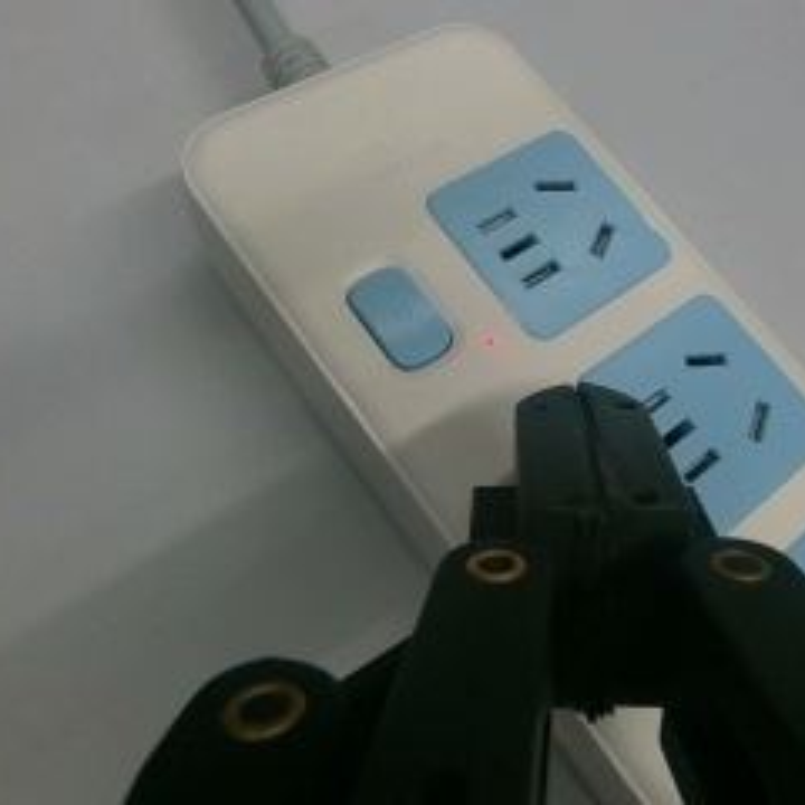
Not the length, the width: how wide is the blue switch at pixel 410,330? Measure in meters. 0.01m
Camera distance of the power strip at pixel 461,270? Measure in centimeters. 12cm
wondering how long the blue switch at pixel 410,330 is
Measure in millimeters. 18mm
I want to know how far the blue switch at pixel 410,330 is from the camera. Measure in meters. 0.12m
